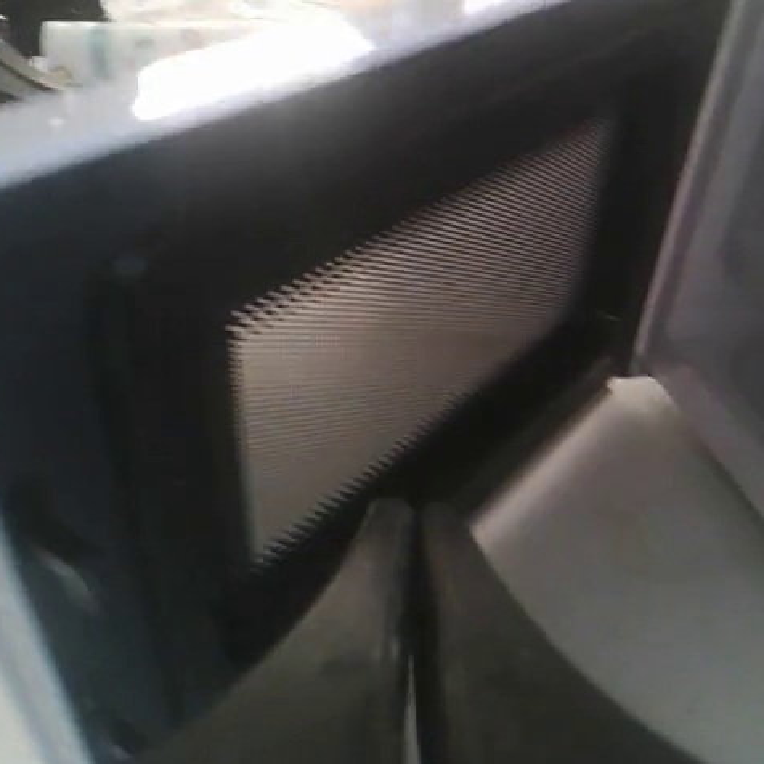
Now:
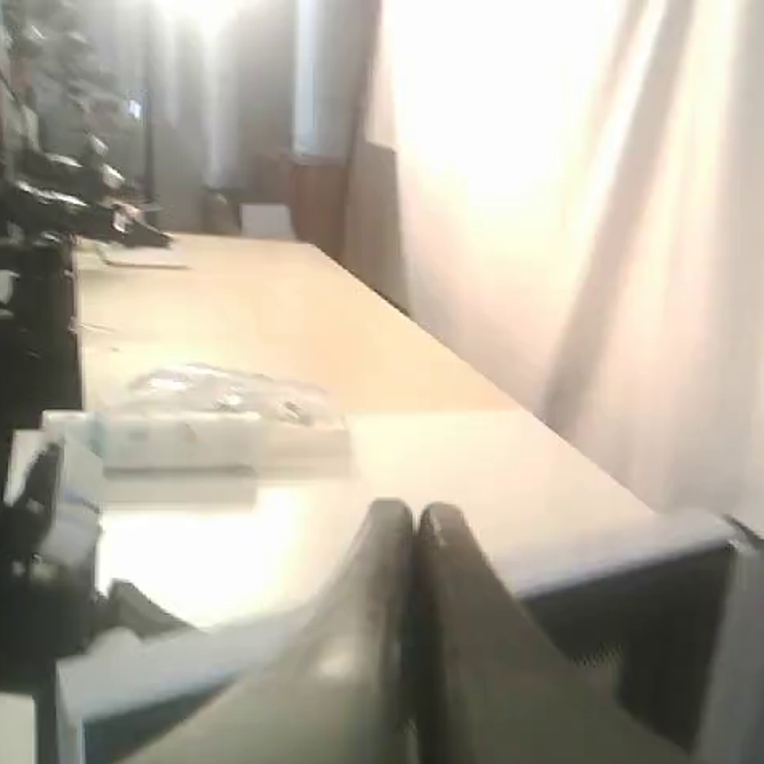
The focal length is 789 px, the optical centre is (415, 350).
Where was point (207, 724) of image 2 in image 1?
on the gripper
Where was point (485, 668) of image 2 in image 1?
on the gripper
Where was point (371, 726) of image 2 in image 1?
on the gripper
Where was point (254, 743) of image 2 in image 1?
on the gripper
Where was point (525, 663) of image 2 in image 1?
on the gripper
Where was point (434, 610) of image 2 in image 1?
on the gripper
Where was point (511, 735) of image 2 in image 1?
on the gripper
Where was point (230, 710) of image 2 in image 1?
on the gripper
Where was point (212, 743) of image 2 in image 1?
on the gripper
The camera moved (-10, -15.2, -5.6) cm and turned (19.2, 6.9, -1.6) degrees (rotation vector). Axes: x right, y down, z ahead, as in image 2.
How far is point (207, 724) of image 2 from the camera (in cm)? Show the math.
In image 1: it moves with the camera, so can't triangulate
Depth by eye ≈ 6.4 cm
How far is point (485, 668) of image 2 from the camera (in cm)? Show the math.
In image 1: it moves with the camera, so can't triangulate
Depth by eye ≈ 7.5 cm
